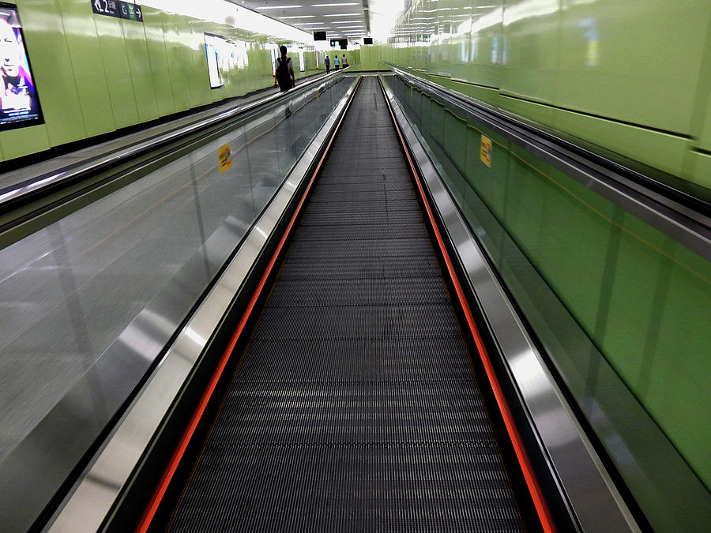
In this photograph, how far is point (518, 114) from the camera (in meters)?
3.69

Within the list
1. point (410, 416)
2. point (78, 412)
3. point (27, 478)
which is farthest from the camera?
point (410, 416)

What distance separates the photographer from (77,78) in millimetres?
10383

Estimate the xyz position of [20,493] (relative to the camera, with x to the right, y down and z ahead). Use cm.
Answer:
(-117, 79, 183)

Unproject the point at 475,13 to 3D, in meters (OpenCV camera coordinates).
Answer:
(1.21, -2.54, 5.25)

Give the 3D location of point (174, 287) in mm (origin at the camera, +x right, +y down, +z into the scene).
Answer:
(-1203, 141, 3469)

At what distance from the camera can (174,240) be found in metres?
5.20

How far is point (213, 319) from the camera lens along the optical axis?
3287 millimetres

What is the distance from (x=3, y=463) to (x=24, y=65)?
29.5 feet

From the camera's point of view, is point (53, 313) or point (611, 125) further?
point (53, 313)

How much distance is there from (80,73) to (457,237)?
946 centimetres

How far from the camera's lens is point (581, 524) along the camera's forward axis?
1.75 meters

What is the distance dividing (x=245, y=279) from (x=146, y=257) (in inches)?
76.0

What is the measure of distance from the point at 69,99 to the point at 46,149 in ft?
4.20

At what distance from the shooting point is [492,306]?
3.24 m

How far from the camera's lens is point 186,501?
228cm

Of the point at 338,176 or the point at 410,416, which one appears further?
the point at 338,176

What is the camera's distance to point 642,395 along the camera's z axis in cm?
194

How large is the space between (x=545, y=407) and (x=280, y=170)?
4.87 m

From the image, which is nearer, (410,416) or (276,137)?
(410,416)

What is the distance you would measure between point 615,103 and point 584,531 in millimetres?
1603

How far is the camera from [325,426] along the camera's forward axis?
9.00ft

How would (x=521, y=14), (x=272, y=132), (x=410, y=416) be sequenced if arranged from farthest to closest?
1. (x=272, y=132)
2. (x=521, y=14)
3. (x=410, y=416)
